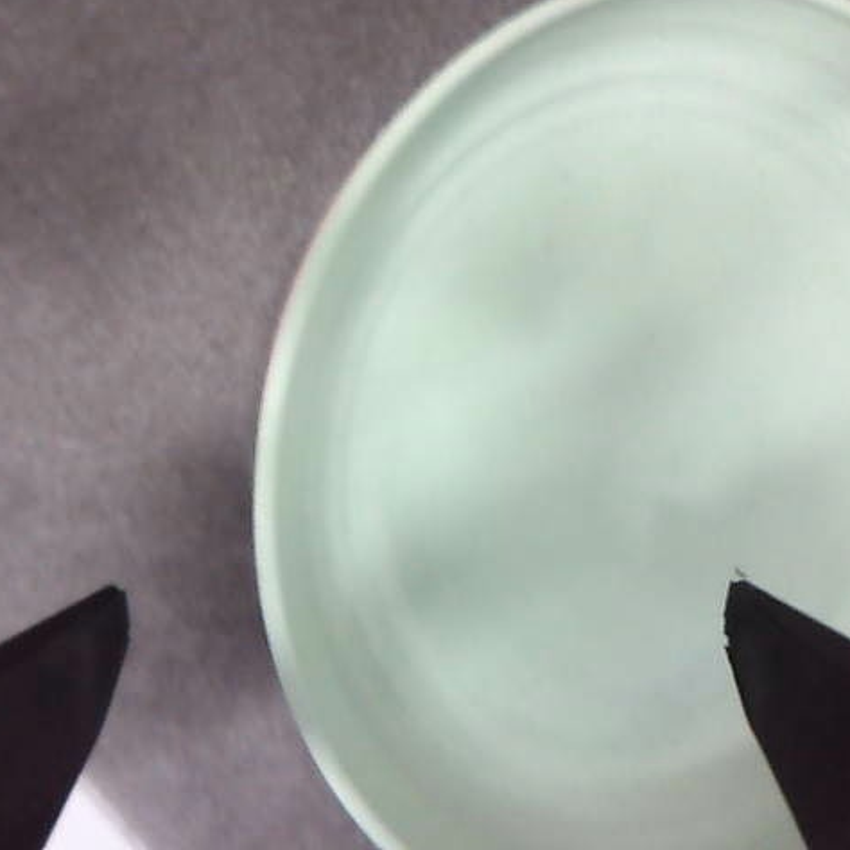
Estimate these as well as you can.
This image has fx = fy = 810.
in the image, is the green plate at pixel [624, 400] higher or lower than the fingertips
The green plate at pixel [624, 400] is higher in the image.
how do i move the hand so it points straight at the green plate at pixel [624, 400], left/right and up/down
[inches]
Shift it 1.9 inches to the right and 0.1 inches up.
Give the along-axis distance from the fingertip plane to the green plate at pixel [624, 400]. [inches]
Still 3.3 inches.
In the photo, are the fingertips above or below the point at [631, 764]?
In the photo, the fingertips are above the point at [631, 764].
